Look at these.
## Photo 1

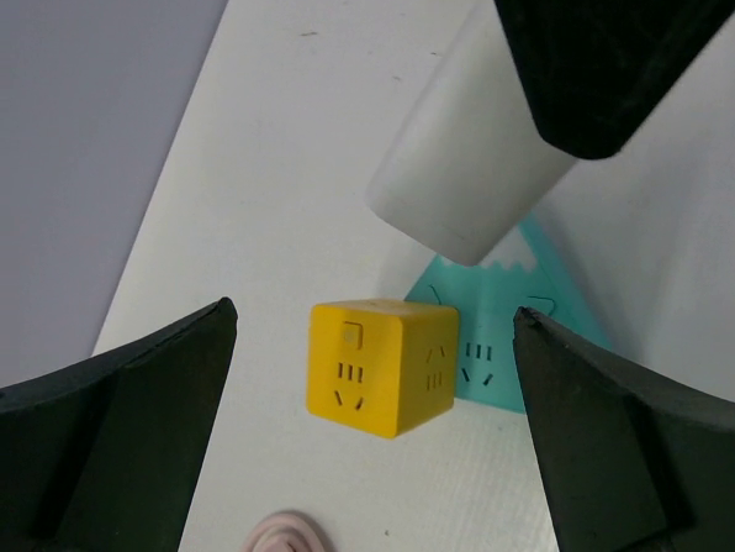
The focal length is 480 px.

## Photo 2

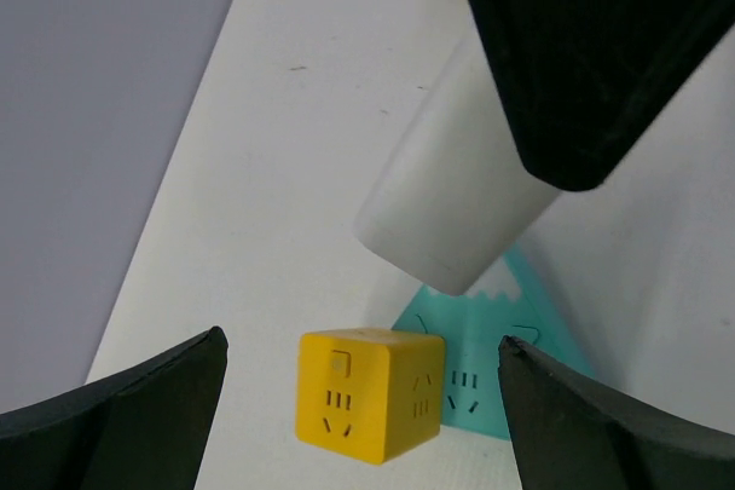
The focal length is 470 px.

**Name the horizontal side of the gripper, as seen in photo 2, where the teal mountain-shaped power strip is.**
Right

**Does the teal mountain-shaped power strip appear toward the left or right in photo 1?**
Right

